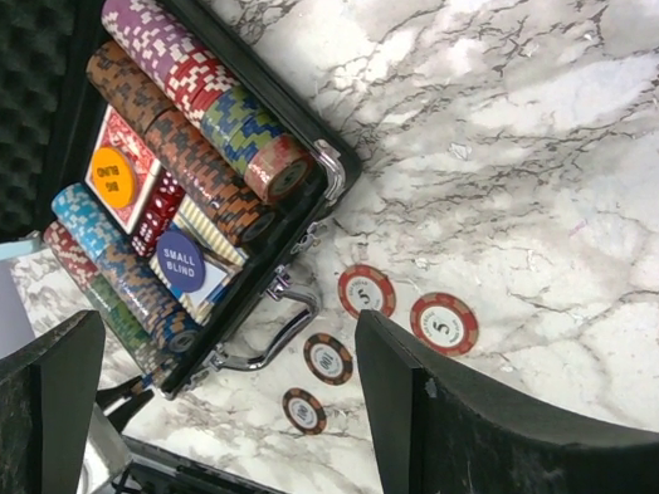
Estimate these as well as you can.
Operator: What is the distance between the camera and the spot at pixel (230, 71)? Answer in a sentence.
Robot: The estimated depth of the spot at pixel (230, 71) from the camera is 32.0 cm.
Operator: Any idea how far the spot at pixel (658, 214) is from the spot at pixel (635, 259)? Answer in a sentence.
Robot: Taking depth into account, the spot at pixel (658, 214) and the spot at pixel (635, 259) are 2.3 cm apart.
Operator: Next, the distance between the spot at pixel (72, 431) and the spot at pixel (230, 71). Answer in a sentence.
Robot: The distance of the spot at pixel (72, 431) from the spot at pixel (230, 71) is about 25.2 cm.
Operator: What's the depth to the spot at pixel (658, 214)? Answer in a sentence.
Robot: Judging by eye, the spot at pixel (658, 214) is 25.3 cm from the camera.
